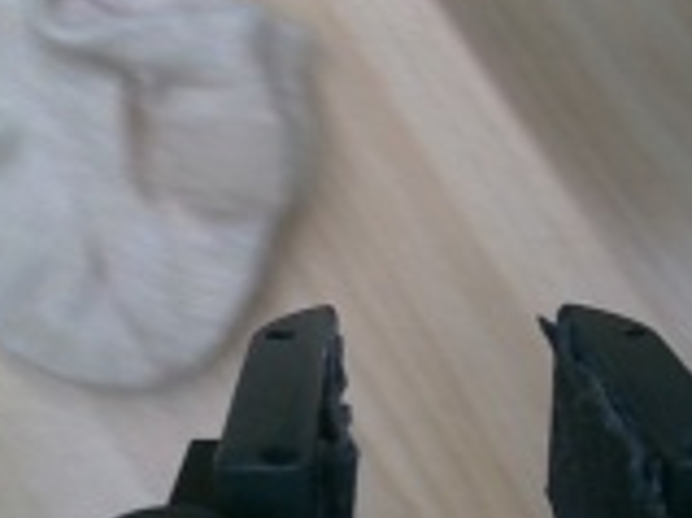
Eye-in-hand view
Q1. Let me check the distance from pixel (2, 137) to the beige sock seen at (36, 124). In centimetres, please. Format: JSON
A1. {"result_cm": 0.7}

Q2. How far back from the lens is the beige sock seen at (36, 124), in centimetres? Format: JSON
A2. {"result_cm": 18.0}

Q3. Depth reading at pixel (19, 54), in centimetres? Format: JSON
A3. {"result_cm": 18.2}

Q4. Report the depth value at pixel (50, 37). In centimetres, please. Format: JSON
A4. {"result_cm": 18.2}

